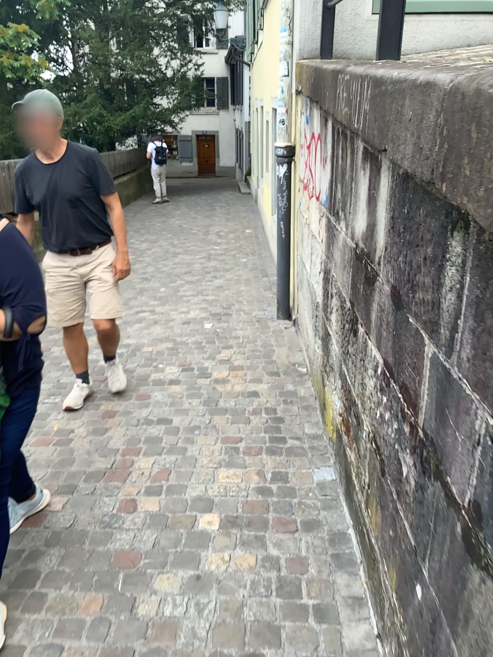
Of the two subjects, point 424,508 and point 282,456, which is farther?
point 282,456

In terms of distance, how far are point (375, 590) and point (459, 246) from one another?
109cm

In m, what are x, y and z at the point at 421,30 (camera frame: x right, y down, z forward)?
(1.13, -1.87, 3.55)

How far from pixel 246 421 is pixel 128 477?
73 cm

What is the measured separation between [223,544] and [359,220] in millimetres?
1247

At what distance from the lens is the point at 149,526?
2.12m

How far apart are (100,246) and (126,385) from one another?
37.4 inches

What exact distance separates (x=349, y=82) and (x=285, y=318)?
312 cm

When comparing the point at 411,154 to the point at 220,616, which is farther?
the point at 220,616

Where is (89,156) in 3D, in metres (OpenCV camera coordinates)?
(-0.79, -0.84, 2.79)

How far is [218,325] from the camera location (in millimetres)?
4434

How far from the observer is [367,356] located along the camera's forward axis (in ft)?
5.50

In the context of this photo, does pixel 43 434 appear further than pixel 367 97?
Yes

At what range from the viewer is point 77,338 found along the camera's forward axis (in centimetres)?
299

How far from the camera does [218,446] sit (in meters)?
2.68

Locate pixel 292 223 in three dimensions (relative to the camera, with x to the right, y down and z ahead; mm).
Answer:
(370, -767, 4305)

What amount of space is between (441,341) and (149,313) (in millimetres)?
4011

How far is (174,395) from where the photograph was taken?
10.7 feet

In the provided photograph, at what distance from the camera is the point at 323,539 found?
2.02 meters

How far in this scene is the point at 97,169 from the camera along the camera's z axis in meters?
2.79

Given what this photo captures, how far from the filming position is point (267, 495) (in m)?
2.29

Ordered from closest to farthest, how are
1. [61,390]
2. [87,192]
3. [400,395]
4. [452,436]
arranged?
[452,436] < [400,395] < [87,192] < [61,390]

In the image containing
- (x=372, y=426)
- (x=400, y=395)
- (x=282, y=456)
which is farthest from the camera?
(x=282, y=456)
